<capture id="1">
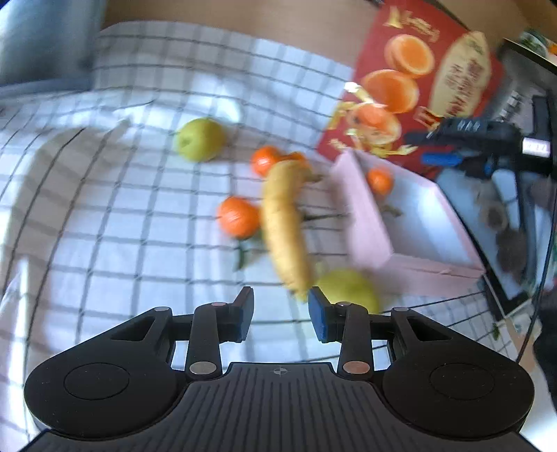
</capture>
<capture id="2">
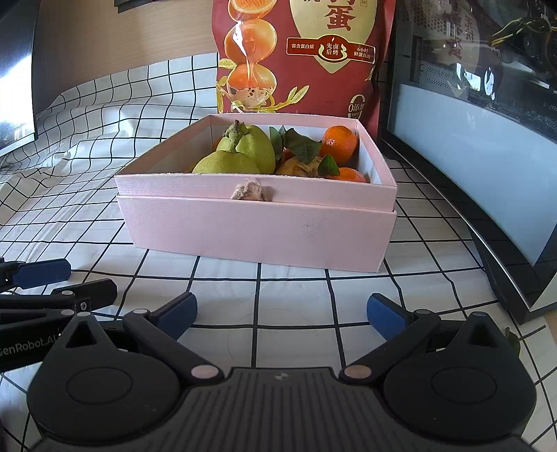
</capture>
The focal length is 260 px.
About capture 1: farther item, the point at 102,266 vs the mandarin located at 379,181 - the mandarin located at 379,181
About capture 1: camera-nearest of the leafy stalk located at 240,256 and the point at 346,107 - the leafy stalk located at 240,256
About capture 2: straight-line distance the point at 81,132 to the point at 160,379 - 557 mm
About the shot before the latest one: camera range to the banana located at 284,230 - 229 mm
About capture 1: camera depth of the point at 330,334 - 97 mm
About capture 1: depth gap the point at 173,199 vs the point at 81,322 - 119 mm
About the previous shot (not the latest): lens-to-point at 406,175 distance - 390 mm
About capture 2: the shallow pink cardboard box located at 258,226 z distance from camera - 164 mm
